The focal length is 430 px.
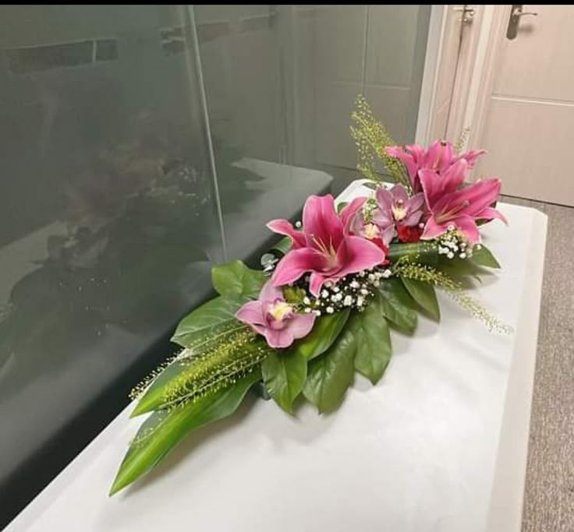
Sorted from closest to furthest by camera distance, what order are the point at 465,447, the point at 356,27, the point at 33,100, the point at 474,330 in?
the point at 33,100
the point at 465,447
the point at 474,330
the point at 356,27

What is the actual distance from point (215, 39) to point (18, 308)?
48 cm

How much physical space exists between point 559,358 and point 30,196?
1.66 metres

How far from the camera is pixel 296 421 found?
0.57 m

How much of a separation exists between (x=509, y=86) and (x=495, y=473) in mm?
2453

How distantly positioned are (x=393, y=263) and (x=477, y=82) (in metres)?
1.98

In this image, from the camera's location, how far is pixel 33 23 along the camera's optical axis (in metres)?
0.42

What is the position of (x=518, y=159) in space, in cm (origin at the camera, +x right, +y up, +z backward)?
(136, 63, -255)

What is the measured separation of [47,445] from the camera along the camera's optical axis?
583 mm

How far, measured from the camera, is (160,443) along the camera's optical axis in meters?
0.49

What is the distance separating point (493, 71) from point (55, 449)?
8.36 feet

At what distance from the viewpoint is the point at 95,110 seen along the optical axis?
51 centimetres

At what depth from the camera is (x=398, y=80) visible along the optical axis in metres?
1.53

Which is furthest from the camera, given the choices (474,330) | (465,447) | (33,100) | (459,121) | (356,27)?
(459,121)

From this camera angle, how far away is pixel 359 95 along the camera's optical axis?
1.24 m

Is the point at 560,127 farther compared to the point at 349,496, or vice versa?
the point at 560,127

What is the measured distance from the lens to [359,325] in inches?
24.7

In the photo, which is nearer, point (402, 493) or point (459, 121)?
point (402, 493)

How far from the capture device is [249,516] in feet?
1.56

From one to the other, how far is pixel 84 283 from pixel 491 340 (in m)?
0.60

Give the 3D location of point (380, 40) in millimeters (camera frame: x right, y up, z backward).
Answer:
(283, 681, -1305)

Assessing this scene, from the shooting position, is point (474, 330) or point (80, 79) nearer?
point (80, 79)

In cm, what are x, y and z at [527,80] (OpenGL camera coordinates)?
(130, 100, -234)
